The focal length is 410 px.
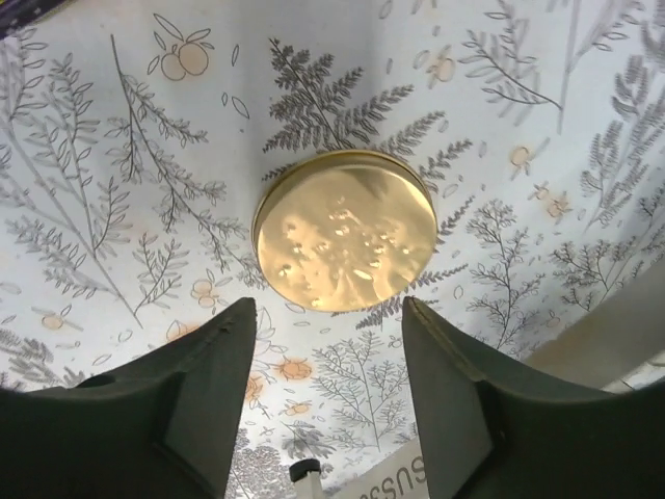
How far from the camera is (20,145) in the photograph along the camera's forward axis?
0.480 feet

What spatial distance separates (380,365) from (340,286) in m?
0.094

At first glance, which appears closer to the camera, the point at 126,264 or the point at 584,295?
the point at 126,264

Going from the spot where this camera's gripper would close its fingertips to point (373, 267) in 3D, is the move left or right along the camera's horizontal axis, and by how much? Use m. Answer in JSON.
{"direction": "right", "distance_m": 0.020}

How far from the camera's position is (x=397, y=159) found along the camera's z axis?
0.171m

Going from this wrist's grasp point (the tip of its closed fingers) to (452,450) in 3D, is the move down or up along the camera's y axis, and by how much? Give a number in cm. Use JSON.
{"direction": "down", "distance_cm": 2.4}

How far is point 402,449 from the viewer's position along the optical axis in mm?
226

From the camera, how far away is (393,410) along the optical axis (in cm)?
30.2

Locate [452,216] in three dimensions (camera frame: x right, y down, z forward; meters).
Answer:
(0.057, -0.018, 0.196)

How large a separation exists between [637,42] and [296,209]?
0.147 meters

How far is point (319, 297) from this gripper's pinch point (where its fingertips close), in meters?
0.048

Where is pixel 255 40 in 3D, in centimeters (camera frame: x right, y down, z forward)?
(-2.6, -7.2, 13.6)

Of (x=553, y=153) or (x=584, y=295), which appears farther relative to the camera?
(x=584, y=295)

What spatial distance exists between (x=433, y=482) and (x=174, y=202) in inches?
5.46

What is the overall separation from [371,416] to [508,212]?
0.184 m

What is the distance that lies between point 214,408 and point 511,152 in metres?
0.157

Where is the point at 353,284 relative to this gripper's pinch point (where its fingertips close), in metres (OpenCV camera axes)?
(0.011, -0.005, 0.046)

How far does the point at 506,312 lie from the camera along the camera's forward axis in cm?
24.9

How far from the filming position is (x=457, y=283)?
0.226m

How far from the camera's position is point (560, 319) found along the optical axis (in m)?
0.262

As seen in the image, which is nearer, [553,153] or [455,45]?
[455,45]

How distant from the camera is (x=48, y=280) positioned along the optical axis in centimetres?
18.4

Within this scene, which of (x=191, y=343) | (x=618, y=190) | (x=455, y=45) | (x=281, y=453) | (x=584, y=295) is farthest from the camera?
(x=281, y=453)

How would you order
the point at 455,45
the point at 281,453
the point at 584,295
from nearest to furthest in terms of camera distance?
1. the point at 455,45
2. the point at 584,295
3. the point at 281,453

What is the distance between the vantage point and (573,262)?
230mm

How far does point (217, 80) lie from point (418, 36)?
0.237ft

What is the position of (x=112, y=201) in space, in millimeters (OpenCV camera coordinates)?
(-90, -22, 165)
